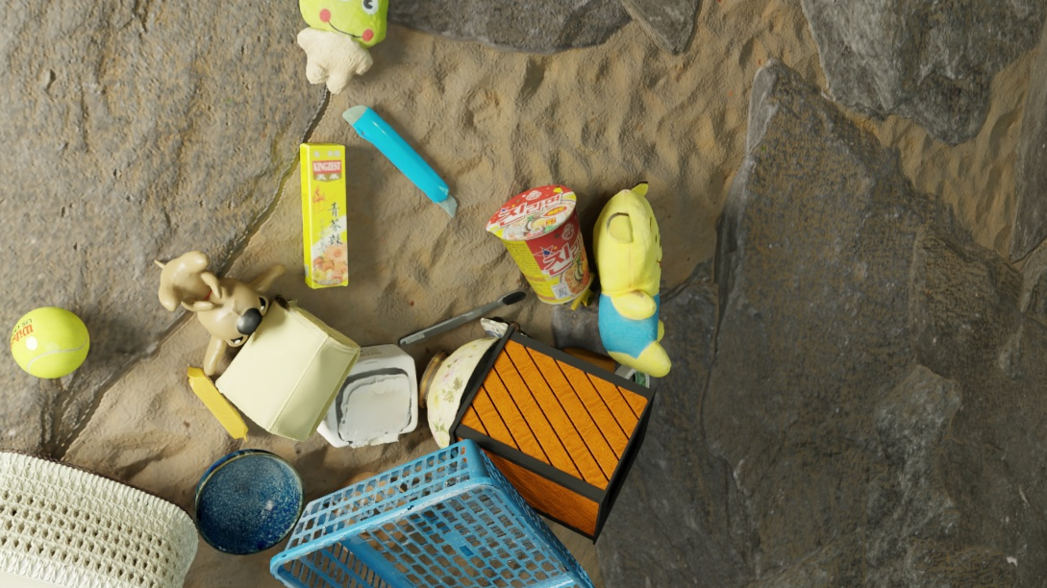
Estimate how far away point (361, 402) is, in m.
0.905
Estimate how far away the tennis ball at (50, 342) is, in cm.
80.6
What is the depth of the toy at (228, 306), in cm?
85.4
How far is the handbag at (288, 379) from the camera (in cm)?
89.3
